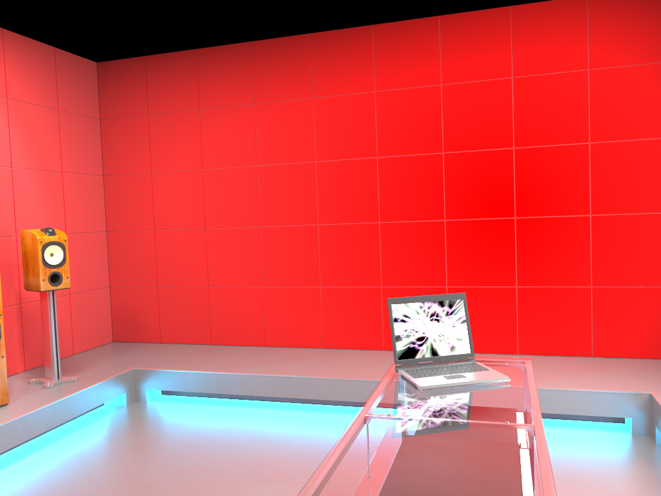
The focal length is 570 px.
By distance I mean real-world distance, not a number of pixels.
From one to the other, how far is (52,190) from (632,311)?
4.42 m

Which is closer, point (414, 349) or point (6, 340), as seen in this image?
point (414, 349)

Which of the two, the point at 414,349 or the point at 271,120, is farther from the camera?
the point at 271,120

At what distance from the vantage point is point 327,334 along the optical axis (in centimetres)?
460

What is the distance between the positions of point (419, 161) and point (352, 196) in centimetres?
59

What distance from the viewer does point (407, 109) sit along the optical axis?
430 cm

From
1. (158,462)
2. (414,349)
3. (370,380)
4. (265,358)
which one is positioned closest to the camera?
(414,349)

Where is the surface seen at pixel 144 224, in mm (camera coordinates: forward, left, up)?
(5027, 1630, 207)

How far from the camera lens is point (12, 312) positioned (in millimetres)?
4146

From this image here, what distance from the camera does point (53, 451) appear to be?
335 cm

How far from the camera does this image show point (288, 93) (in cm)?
457

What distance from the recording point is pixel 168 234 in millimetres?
4964

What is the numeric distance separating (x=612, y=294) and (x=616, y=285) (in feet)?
0.24

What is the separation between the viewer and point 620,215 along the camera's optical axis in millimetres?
3930

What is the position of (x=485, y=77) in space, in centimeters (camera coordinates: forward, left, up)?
(413, -112, 123)

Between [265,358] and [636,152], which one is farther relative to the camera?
[265,358]

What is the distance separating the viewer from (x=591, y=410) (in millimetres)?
3314

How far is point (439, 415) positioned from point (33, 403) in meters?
2.77

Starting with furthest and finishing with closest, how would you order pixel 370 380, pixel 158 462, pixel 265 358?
pixel 265 358 → pixel 370 380 → pixel 158 462

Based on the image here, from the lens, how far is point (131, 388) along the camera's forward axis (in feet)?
13.7

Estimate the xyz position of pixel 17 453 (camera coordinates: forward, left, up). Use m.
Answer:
(3.34, 1.83, -1.20)

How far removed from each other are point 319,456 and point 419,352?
121cm

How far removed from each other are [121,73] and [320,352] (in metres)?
2.97
